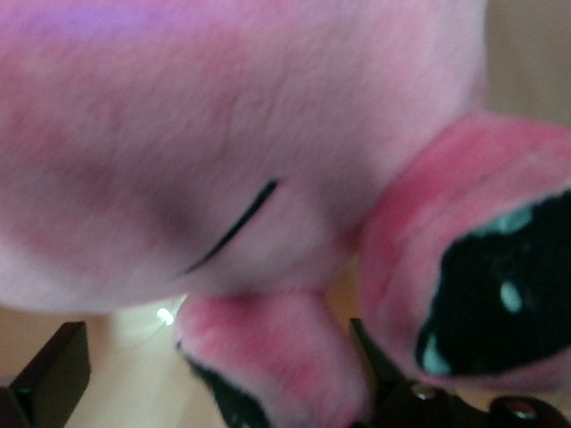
the toy near (x=203, y=92) less than 7.5 centimeters from the end effector fingertips
Answer in JSON.
=> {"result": false}
